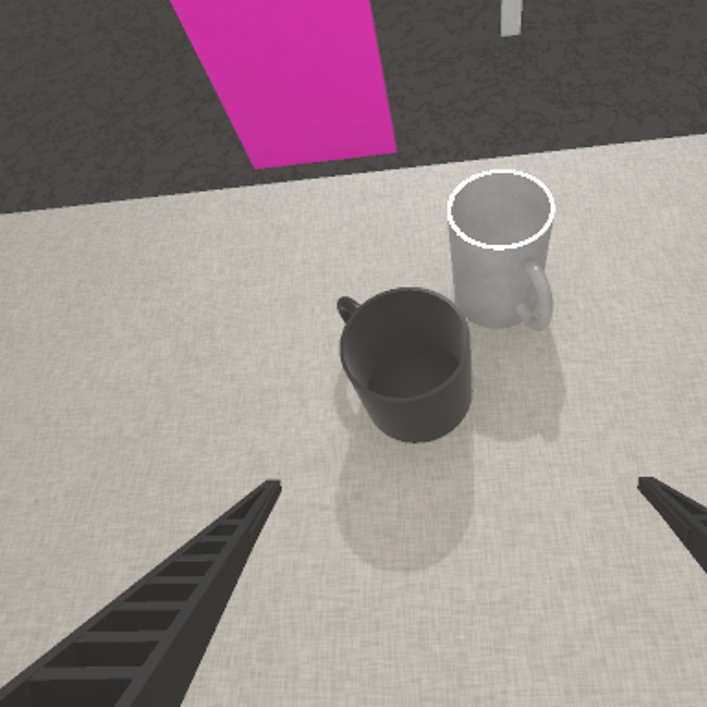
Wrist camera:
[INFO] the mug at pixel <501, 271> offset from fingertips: Right 5.1 cm, then up 4.9 cm, then forward 23.1 cm.
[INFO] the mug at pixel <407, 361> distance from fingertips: 27.9 cm.
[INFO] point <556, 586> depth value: 34.0 cm.
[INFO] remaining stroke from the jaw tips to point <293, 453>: 23.8 cm.
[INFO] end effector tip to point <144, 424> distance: 37.6 cm.
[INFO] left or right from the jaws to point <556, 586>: Right.
